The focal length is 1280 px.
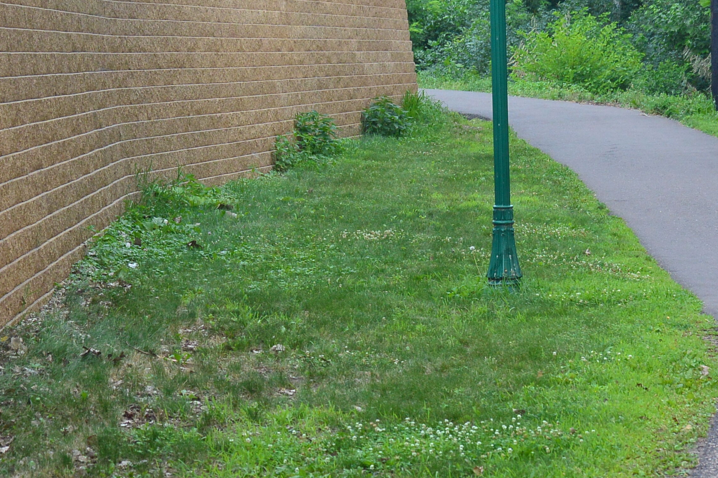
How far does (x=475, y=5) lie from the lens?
52.7 m

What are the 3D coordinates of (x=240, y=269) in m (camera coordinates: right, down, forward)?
(-1.00, 0.26, 10.92)

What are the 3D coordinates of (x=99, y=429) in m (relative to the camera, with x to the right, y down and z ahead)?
(-1.33, 0.98, 6.67)

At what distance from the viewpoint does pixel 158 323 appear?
29.3ft

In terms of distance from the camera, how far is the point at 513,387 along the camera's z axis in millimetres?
7487

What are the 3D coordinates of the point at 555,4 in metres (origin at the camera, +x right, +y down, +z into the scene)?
(8.48, -10.14, 54.81)

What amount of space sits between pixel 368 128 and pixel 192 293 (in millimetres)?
12237

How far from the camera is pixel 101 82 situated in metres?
12.7

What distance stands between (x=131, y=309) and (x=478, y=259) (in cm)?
332

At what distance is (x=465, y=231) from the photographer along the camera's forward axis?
12.8m

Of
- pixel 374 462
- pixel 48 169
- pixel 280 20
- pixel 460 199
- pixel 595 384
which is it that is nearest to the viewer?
pixel 374 462

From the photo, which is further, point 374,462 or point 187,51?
point 187,51

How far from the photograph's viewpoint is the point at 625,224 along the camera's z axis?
14.2m

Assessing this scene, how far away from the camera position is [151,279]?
10.5 meters

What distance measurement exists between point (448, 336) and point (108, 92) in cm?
572

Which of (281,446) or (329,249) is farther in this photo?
(329,249)

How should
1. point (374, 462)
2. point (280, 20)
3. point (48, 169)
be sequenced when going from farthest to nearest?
point (280, 20) > point (48, 169) > point (374, 462)

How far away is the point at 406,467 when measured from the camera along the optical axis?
6091 millimetres

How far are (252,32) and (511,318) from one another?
9.46m

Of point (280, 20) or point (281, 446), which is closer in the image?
point (281, 446)

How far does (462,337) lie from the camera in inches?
343

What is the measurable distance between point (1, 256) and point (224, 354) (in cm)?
175

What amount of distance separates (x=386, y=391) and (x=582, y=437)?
1.34 m
